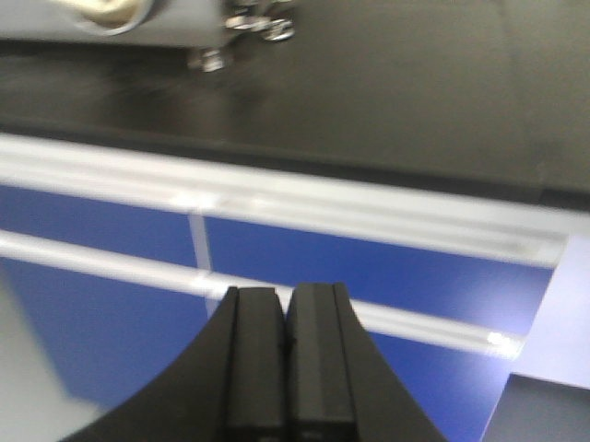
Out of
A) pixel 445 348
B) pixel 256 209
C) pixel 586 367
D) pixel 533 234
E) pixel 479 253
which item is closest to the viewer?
pixel 533 234

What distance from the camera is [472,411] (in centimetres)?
62.7

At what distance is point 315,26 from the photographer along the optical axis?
0.771 meters

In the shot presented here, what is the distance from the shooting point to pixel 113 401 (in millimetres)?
941

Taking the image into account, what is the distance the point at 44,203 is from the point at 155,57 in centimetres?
26.2

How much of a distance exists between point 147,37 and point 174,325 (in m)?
0.427

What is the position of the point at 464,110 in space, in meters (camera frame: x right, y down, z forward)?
(0.196, -0.100, 0.501)

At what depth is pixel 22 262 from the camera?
0.732 meters

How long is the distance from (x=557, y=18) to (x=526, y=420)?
929 mm

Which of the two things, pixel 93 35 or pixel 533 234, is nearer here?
pixel 533 234

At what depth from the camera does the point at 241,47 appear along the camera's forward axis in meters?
0.702

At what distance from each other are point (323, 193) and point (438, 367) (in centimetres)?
30.1

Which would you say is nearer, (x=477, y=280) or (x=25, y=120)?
(x=477, y=280)

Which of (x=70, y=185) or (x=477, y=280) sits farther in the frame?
(x=70, y=185)

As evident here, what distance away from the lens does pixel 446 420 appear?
2.155ft

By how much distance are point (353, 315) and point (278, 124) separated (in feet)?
1.347

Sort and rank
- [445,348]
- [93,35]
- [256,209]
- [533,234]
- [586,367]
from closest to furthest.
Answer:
[533,234], [256,209], [445,348], [93,35], [586,367]

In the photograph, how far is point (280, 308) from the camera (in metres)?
0.106

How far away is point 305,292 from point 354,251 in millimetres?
420

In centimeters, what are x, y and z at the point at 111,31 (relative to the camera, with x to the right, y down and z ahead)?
(-22.2, -21.8, 58.3)

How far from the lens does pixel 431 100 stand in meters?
0.524

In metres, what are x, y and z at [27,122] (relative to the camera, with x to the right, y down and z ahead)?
(-0.301, -0.094, 0.533)

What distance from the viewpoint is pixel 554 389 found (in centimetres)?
122.2
